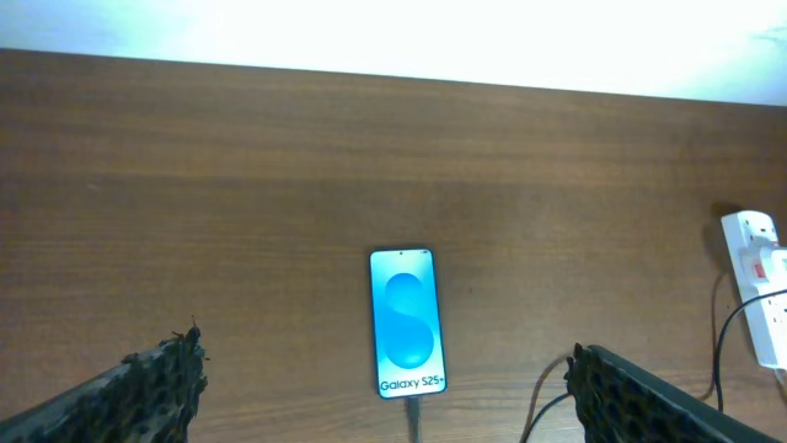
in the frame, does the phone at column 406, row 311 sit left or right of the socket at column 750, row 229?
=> Left.
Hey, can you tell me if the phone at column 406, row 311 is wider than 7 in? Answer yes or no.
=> No.
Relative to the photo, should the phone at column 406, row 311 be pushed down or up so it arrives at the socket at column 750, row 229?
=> Up.
